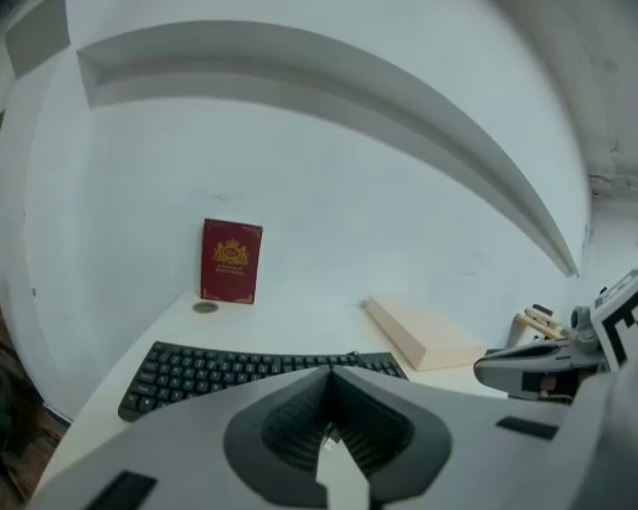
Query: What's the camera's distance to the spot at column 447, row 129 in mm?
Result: 547 mm
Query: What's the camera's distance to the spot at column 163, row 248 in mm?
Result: 460 mm
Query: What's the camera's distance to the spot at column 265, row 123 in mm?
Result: 473 mm
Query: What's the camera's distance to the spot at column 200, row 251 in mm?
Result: 489 mm
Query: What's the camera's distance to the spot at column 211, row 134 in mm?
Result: 445 mm
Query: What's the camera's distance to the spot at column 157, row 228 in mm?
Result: 448 mm
